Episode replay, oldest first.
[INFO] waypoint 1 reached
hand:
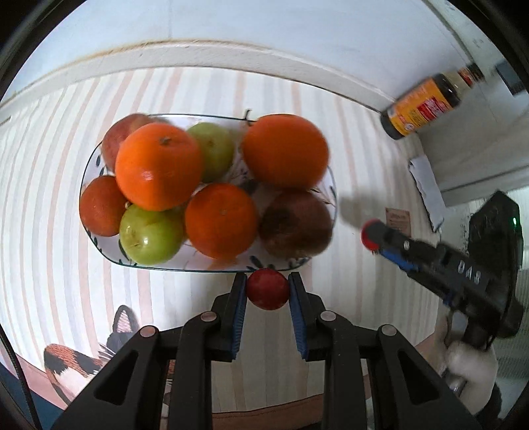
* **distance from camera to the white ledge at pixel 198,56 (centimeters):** 20
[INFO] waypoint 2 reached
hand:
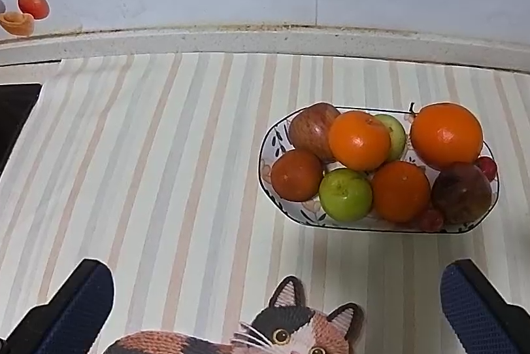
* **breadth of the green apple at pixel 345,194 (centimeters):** 5
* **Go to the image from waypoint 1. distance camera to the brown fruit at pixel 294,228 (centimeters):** 15
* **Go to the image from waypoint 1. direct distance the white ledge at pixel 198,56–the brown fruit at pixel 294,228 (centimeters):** 27
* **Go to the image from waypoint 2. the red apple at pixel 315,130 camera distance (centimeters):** 41
